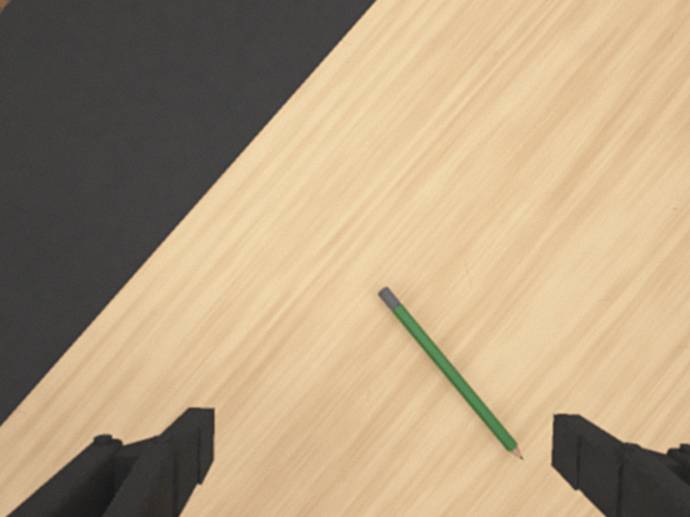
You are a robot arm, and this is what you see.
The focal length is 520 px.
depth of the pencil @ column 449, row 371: 11.4 in
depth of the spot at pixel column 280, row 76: 11.6 in
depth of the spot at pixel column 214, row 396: 11.4 in
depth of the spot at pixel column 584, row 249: 11.9 in
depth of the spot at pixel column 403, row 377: 11.6 in
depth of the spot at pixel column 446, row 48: 11.8 in
